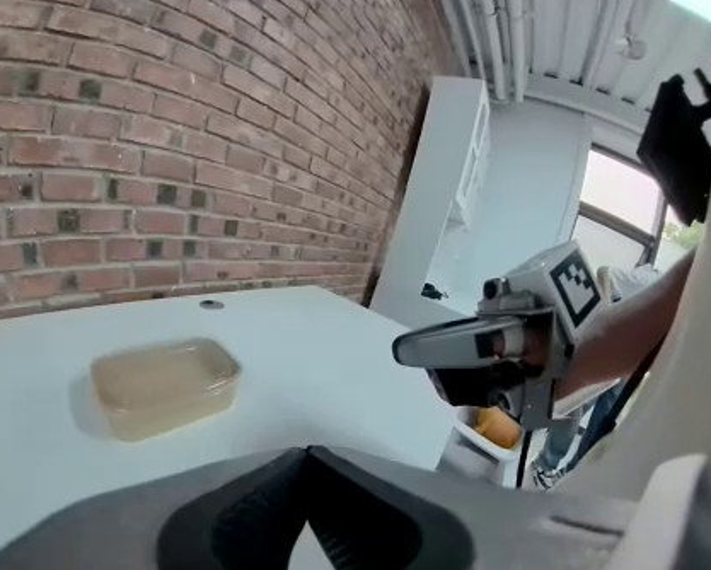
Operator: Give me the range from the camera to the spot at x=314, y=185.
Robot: Approximately 32.8 inches.
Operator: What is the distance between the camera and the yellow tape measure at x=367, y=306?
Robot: Not in view.
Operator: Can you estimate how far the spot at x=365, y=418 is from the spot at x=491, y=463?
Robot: Approximately 25.6 inches.
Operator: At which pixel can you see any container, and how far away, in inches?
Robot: x=164, y=389, 8.5 inches
